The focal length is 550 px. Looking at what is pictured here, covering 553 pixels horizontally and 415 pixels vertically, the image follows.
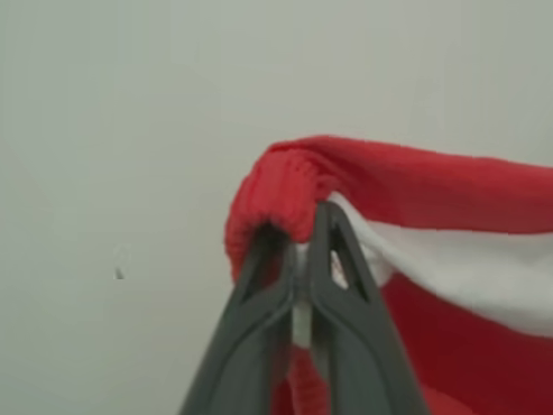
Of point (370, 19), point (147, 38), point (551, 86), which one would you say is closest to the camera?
point (147, 38)

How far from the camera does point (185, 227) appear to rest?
0.342 meters

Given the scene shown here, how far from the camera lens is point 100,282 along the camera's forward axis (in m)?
0.325

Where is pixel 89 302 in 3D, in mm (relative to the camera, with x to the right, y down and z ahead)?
(-109, 55, 324)

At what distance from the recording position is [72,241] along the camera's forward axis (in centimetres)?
31.2

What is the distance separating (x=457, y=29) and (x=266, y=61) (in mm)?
165

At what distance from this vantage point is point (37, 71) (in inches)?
11.16

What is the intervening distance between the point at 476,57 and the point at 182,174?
252 millimetres

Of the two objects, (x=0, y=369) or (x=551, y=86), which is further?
(x=551, y=86)

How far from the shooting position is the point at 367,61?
375 millimetres

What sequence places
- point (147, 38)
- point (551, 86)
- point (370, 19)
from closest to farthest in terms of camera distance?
1. point (147, 38)
2. point (370, 19)
3. point (551, 86)

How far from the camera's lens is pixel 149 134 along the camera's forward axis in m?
0.318

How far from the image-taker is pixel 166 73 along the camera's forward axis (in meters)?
0.314

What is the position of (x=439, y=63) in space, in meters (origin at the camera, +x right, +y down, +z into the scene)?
(0.122, -0.109, 0.405)

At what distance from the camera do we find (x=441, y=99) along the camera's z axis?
41.4 cm

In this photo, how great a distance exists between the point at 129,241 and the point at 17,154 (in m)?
0.079

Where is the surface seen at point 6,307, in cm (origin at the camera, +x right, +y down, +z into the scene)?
(-14.7, 5.4, 30.4)

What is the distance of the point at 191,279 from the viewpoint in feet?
1.152

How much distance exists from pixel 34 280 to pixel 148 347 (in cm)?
8.2

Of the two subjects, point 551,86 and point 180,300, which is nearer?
point 180,300

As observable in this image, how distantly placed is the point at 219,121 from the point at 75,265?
11.7 centimetres

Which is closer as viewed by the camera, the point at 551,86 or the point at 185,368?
the point at 185,368

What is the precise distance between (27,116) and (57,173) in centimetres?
3.4
